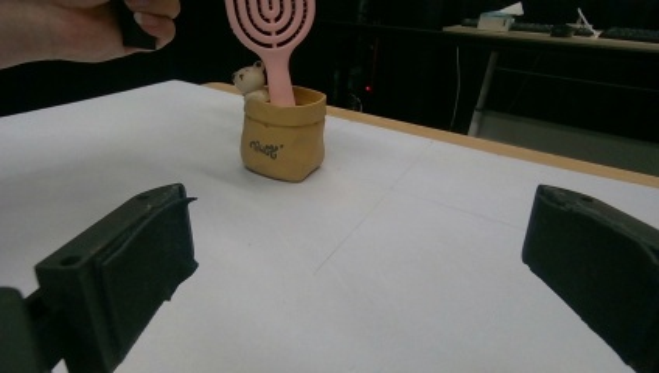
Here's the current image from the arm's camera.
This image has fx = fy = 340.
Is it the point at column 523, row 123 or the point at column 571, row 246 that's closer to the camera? the point at column 571, row 246
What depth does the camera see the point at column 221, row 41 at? 1.44 meters
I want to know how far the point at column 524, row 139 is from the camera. 1.55 meters
